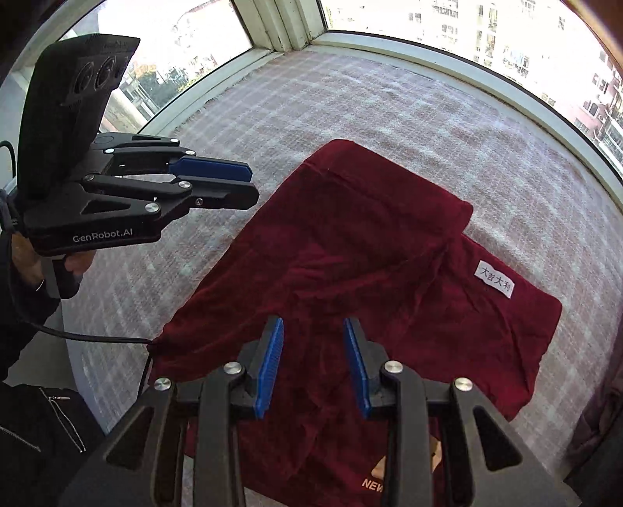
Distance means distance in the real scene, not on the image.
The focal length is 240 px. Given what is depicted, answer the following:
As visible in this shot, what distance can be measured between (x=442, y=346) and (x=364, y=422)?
0.07 m

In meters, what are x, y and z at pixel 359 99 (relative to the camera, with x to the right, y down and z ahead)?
(0.057, -0.196, 0.241)

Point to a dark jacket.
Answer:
[42, 440]

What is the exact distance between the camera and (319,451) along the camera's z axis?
0.407ft

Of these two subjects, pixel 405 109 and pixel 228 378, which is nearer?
pixel 228 378

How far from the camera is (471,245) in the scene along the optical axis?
5.68 inches

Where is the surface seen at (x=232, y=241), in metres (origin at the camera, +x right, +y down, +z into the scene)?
(-0.072, -0.017, 0.206)

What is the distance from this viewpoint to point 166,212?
0.10 m

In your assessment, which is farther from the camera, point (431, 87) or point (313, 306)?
point (431, 87)

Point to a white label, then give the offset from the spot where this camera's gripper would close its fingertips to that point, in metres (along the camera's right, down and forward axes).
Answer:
(495, 284), offset (0.129, -0.019, 0.004)

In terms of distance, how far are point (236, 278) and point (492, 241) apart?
20.2 centimetres

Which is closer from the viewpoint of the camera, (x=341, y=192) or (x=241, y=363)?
(x=241, y=363)

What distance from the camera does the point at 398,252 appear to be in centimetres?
14.4

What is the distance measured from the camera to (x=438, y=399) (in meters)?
0.06

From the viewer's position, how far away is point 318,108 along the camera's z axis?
24.9cm

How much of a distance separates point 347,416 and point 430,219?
0.14 meters

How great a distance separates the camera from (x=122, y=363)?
0.626 ft

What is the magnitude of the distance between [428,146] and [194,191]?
20.7cm

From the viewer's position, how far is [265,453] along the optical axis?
12.6cm
